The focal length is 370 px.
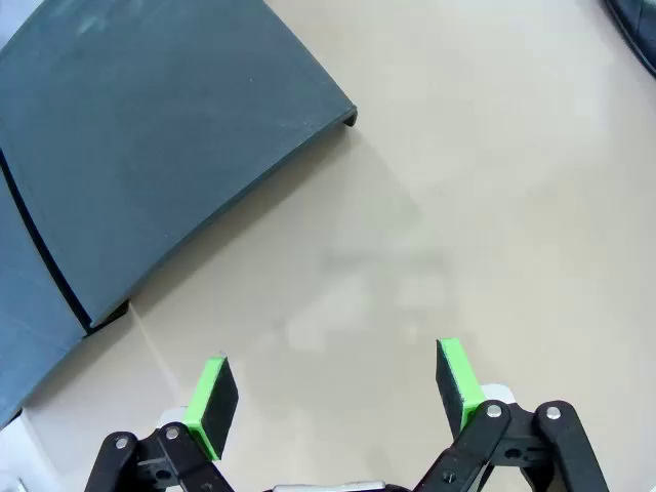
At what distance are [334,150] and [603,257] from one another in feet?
0.694

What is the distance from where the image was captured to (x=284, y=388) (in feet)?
0.806

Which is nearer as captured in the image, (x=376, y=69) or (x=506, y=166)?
(x=506, y=166)

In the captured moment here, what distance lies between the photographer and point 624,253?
0.215 metres

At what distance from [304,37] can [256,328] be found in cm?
23.2

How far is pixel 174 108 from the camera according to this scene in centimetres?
19.6

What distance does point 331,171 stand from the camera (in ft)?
0.839

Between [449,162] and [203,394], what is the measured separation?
0.211 metres

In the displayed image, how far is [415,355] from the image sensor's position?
9.22 inches

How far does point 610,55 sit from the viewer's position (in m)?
0.228

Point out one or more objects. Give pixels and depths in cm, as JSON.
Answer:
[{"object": "stand", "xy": [153, 132], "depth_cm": 19.7}]

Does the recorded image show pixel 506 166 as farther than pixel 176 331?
No

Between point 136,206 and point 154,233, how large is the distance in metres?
0.020

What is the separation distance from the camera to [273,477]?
0.240 meters

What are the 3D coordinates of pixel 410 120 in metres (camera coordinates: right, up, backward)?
(0.057, 0.094, -0.251)

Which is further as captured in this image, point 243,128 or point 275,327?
point 275,327

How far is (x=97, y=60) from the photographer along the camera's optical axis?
7.50 inches

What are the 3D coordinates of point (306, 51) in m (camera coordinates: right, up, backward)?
(-0.013, 0.115, -0.193)
